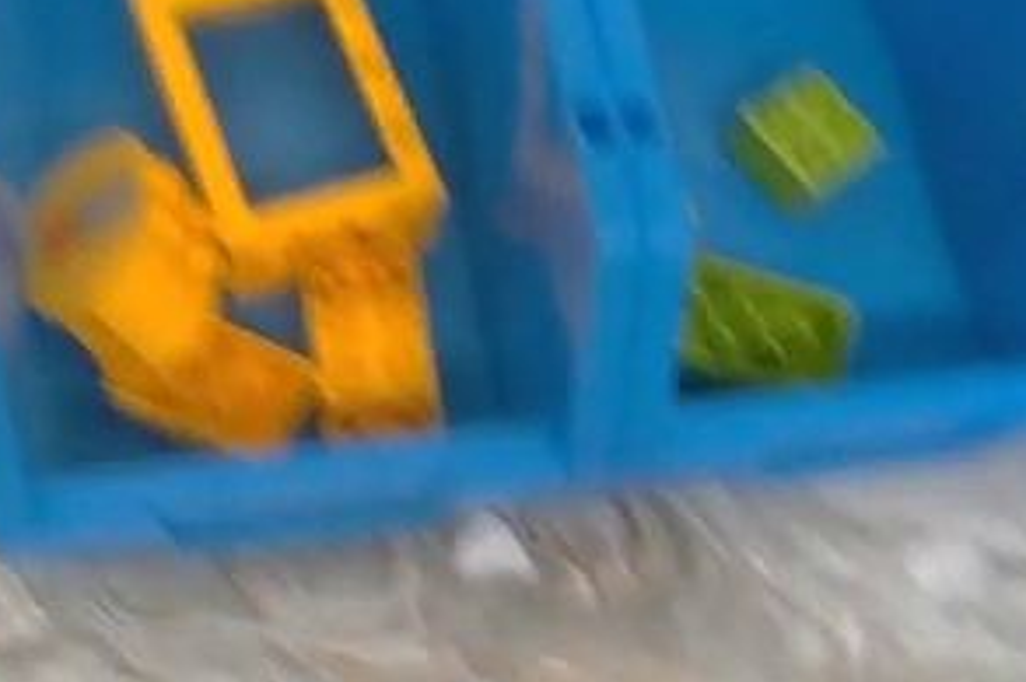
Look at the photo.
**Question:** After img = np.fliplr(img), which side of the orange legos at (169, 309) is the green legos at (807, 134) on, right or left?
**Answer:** Left.

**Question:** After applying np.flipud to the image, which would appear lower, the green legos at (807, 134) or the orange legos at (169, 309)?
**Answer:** The green legos.

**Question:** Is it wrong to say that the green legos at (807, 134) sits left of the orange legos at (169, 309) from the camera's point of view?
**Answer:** Yes.

